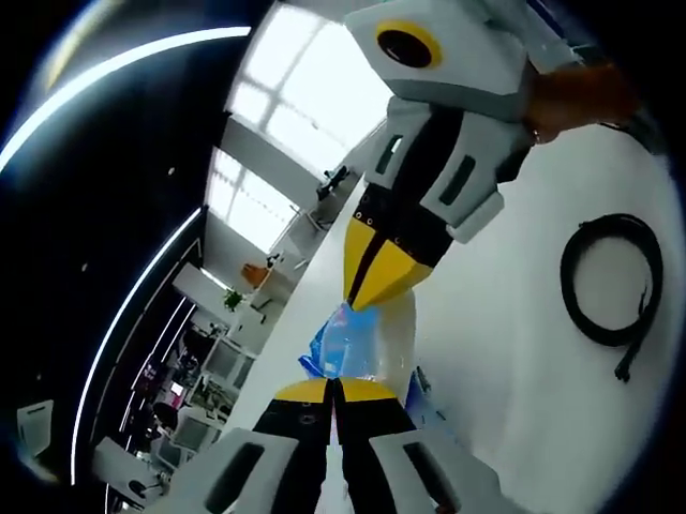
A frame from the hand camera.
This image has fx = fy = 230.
- Depth to pixel (169, 208), please. Measure in centimeters. Digits only.
= 299
- Depth to pixel (473, 258), please. Measure in centimeters. Digits only.
= 27
- Depth to pixel (299, 139), please. Measure in centimeters. Digits only.
= 245
- Depth to pixel (257, 151), please. Measure in centimeters. Digits only.
= 276
